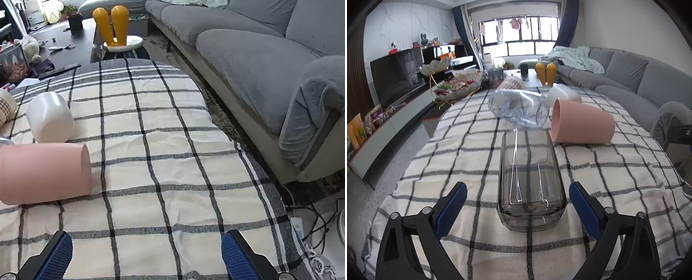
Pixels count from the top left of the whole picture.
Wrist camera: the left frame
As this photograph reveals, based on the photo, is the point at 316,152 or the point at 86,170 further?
the point at 316,152

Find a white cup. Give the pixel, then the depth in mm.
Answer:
(50, 122), 266 mm

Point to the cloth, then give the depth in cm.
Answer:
[143,142], 30.3 cm

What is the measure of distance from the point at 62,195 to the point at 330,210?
0.972m

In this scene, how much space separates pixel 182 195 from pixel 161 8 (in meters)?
1.790

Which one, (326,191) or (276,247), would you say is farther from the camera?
(326,191)

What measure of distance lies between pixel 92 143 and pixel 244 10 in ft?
5.457

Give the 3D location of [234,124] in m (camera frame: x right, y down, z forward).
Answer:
(0.315, -0.083, 1.108)

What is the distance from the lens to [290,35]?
1092 millimetres

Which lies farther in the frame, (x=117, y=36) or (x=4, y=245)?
(x=117, y=36)

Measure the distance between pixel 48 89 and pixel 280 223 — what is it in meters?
0.485

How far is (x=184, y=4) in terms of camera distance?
1510 millimetres

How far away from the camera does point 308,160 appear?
1.670 ft

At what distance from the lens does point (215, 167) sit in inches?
10.74

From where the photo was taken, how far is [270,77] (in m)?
0.635

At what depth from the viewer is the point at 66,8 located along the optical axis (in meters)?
3.561

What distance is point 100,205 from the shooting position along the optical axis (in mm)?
229

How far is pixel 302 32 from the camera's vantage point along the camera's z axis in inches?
38.85

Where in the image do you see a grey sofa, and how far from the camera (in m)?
[306,45], 0.975 m

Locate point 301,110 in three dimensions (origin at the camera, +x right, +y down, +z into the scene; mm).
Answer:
(301, -79, 454)
